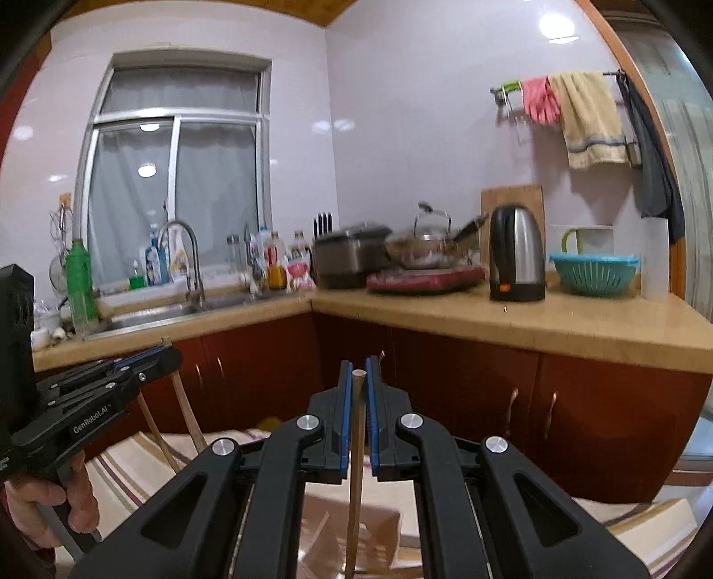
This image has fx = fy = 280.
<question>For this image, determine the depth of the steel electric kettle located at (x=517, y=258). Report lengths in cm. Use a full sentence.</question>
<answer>The distance from the camera to the steel electric kettle located at (x=517, y=258) is 53 cm.</answer>
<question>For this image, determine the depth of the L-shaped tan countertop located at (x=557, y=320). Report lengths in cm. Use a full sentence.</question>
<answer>The distance between the lens and the L-shaped tan countertop located at (x=557, y=320) is 39 cm.</answer>
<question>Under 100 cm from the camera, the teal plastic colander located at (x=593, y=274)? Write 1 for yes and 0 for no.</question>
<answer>1</answer>
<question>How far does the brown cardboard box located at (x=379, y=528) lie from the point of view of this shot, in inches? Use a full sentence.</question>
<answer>Seen from the camera, the brown cardboard box located at (x=379, y=528) lies at a depth of 6 in.</answer>
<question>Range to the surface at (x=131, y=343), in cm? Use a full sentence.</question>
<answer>Relative to the camera, the surface at (x=131, y=343) sits at a depth of 54 cm.</answer>
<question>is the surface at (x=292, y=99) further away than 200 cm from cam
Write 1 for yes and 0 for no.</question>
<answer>0</answer>
